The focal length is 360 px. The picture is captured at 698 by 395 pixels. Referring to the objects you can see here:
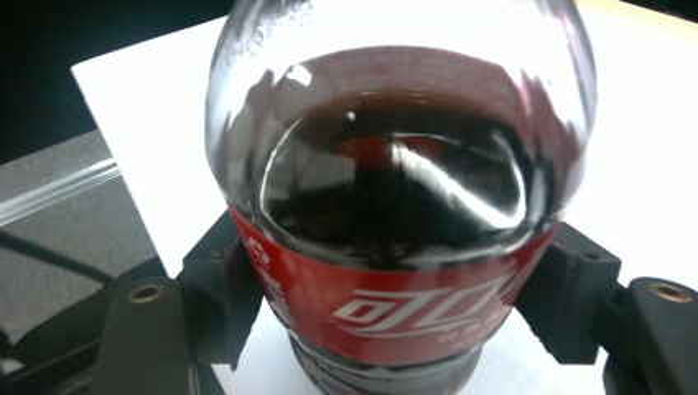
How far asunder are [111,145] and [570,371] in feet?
1.11

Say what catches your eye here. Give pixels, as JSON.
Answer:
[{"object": "clear cola bottle", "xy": [404, 165]}, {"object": "red label", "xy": [330, 288]}]

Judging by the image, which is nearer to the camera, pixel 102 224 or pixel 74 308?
pixel 74 308

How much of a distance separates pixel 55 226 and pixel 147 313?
1249 millimetres

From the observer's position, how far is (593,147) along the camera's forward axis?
252mm

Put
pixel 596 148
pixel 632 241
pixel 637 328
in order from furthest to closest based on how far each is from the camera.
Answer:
pixel 596 148 > pixel 632 241 > pixel 637 328

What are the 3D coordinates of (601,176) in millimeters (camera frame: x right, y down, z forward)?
(167, -14, 234)

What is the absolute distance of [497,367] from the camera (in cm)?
16.5

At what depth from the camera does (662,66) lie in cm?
31.0

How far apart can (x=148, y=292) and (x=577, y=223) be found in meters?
0.23

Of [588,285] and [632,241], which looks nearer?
[588,285]

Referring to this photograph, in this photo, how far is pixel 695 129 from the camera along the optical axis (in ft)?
0.84

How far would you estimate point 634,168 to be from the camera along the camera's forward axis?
236mm

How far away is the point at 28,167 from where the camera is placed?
1171mm

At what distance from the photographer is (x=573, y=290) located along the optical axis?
2.88 inches

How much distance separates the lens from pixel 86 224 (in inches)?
39.93

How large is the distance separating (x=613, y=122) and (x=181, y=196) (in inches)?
12.61

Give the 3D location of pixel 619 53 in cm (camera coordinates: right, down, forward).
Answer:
(25.2, -13.4, 32.8)
